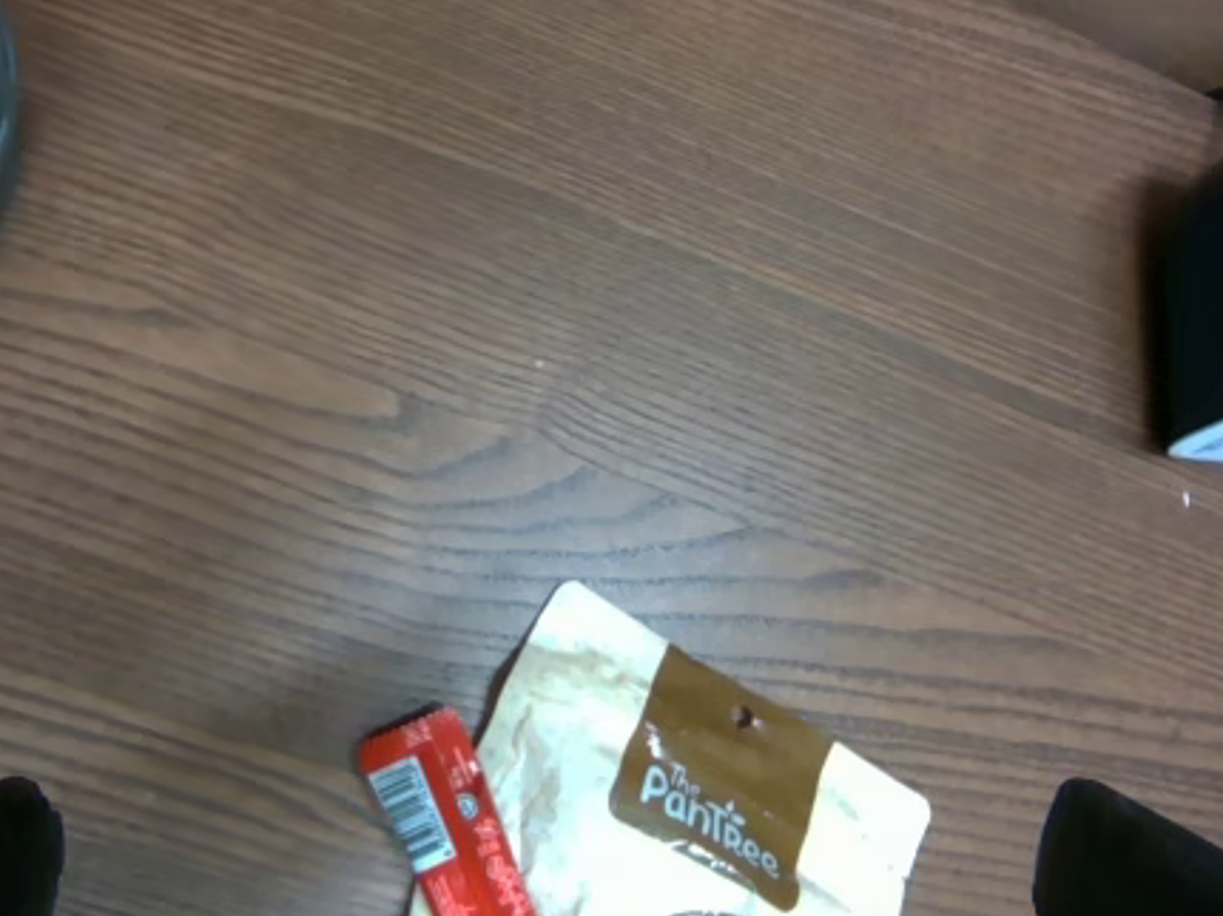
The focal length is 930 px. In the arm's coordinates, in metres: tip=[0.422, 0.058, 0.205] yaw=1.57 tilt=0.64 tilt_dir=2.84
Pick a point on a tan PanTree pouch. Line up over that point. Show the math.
Tan PanTree pouch: pixel (715, 840)
Going straight down, the gripper lands at: (388, 707)
Offset right in the picture ~ 0.100 m
Offset up in the picture ~ -0.040 m
Picture right, in the arm's axes = (cos(yaw), sin(yaw)) = (cos(1.57), sin(1.57)) = (0.001, 1.000)
Picture up, in the arm's axes = (-sin(yaw), cos(yaw)) = (-1.000, 0.001)
Move = offset right * picture right + offset up * picture up = 0.100 * (0.001, 1.000) + (-0.040) * (-1.000, 0.001) = (0.040, 0.100) m
New position = tip + move = (0.422, 0.058) + (0.040, 0.100) = (0.462, 0.158) m
Length of the move = sqrt(0.040**2 + 0.100**2) = 0.108 m
Lined up already (within 0.02 m)? 0.108 >= 0.02, so no
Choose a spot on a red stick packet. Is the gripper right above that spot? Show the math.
Red stick packet: pixel (419, 758)
Going straight down, the gripper lands at: (388, 707)
Offset right in the picture ~ 0.009 m
Offset up in the picture ~ -0.015 m
Picture right, in the arm's axes = (cos(yaw), sin(yaw)) = (cos(1.57), sin(1.57)) = (0.001, 1.000)
Picture up, in the arm's axes = (-sin(yaw), cos(yaw)) = (-1.000, 0.001)
Move = offset right * picture right + offset up * picture up = 0.009 * (0.001, 1.000) + (-0.015) * (-1.000, 0.001) = (0.015, 0.009) m
New position = tip + move = (0.422, 0.058) + (0.015, 0.009) = (0.437, 0.067) m
Length of the move = sqrt(0.015**2 + 0.009**2) = 0.017 m
Lined up (within 0.02 m)? 0.017 < 0.02, so yes
